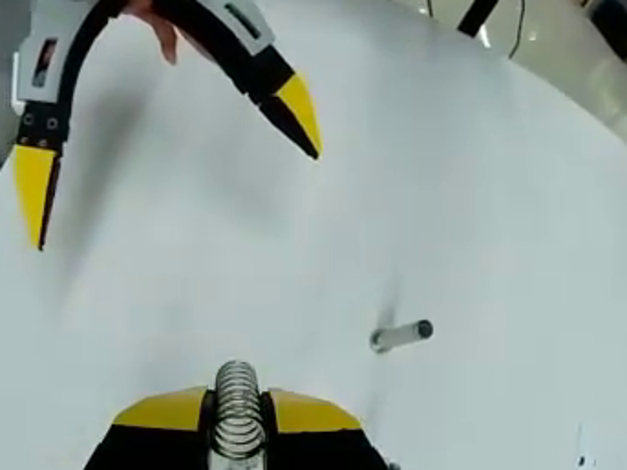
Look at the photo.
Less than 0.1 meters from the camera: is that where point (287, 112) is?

No

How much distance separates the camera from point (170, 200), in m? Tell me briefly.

In this image, the depth of point (170, 200) is roughly 0.253 meters.

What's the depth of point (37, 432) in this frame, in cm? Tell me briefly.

Point (37, 432) appears at a camera distance of 17.1 centimeters.

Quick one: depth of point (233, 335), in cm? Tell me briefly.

Looking through the camera, point (233, 335) is about 23.3 centimeters away.

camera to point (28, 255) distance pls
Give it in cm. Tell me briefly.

Relative to the camera, point (28, 255) sits at a depth of 20.9 centimeters.

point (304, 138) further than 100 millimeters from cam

Yes

